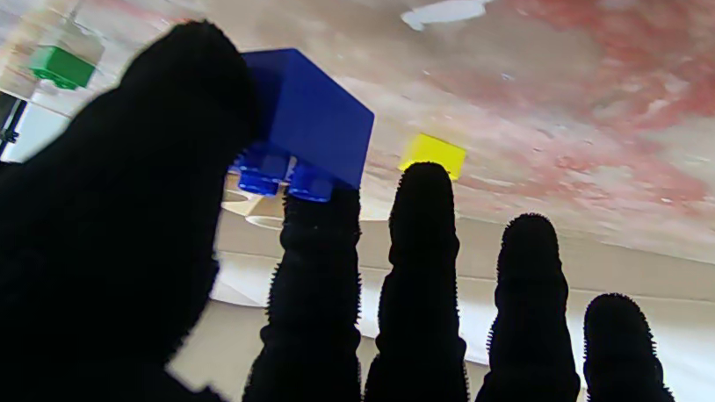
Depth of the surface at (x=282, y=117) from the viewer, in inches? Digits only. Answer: 4.1
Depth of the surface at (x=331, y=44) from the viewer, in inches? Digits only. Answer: 8.3
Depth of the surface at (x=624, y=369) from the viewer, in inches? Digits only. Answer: 5.1
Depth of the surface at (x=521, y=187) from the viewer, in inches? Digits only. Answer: 13.3
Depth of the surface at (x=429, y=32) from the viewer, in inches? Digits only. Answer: 6.9
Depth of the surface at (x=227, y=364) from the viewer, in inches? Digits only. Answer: 24.9
